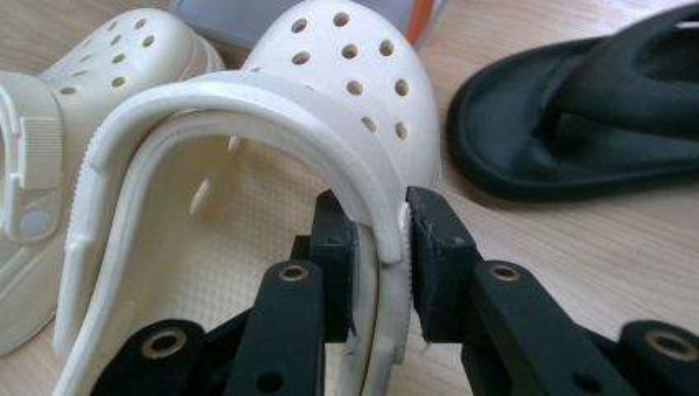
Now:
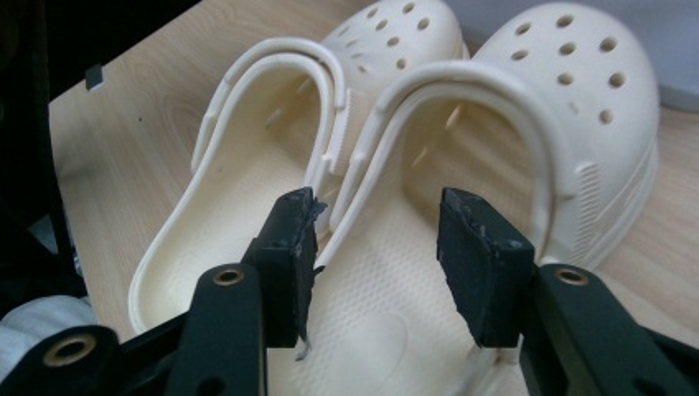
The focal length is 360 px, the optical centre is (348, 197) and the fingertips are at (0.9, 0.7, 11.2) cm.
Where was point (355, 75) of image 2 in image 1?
[49, 99]
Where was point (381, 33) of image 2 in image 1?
[112, 49]
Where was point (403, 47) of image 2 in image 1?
[124, 64]
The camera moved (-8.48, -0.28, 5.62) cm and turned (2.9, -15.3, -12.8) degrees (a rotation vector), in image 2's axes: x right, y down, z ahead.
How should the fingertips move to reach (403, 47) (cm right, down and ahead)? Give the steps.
In image 1: (124, 64)
Lens distortion: small
With the camera's turn undone = (124, 64) rotated by (-2.9, 15.3, 12.8) degrees = (270, 66)
Shift in x = 270 − 403 = -133 px
Pixels from centre = 270 − 348 = -78 px
Depth = (focal length × move right − pixels from centre × move ahead) ÷ shift = (360 × (-8.48) − (-78) × 5.62) ÷ (-133) = (-3052.8 − (-438.36)) ÷ (-133) = -2614.44 ÷ (-133) = 19.7 cm
Right of the camera = (x − centre x) × depth ÷ focal length = (403 − 348) × 19.7 ÷ 360 = 3.0 cm
Down from the camera = (y − centre y) × depth ÷ focal length = (47 − 197) × 19.7 ÷ 360 = -8.2 cm
From the fingertips = (right, down, depth) − fingertips = (3.0, -8.2, 19.7) − (0.9, 0.7, 11.2) = (2.1, -8.9, 8.5) cm
Between the fingers? no
